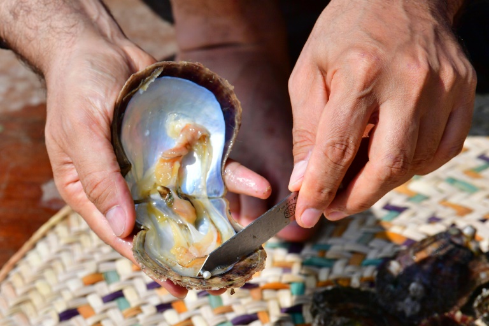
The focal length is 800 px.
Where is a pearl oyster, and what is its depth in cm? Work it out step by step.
Location: (179, 170)
Edges: (165, 62), (196, 287)
Size in pixels = sqrt((196 - 165)**2 + (287 - 62)**2) = 227 px
True size ~ 13.3 cm
Depth = focal length * true size / size in pixels = 800 * 13.3 / 227 = 46.9 cm
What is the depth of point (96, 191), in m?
0.435
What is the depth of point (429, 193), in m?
0.576
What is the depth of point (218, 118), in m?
0.479
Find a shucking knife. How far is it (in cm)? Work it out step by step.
Location: (251, 237)
Edges: (197, 276), (297, 199)
Size in pixels = sqrt((297 - 197)**2 + (276 - 199)**2) = 126 px
True size ~ 6.7 cm
Depth = focal length * true size / size in pixels = 800 * 6.7 / 126 = 42.5 cm
